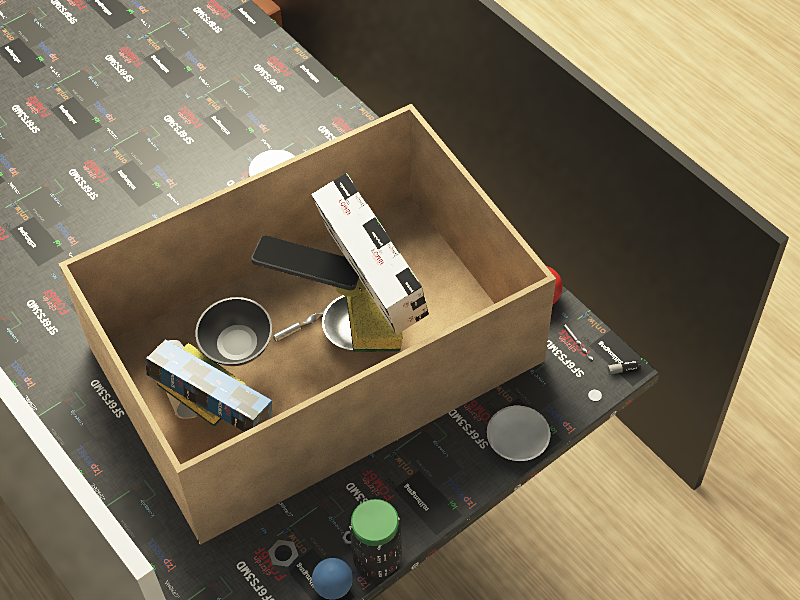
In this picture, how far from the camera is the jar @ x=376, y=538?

1.83 m

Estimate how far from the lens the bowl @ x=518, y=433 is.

2.05 m

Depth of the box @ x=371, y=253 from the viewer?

1.90 m

